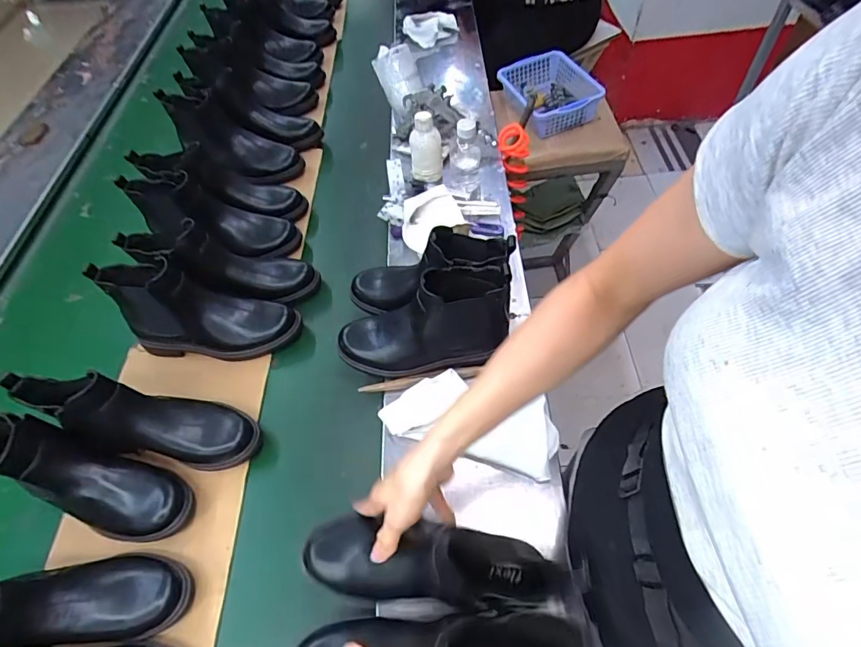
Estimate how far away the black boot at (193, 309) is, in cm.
72.9
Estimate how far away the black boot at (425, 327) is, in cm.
63.6
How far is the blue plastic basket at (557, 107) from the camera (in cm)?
106.8
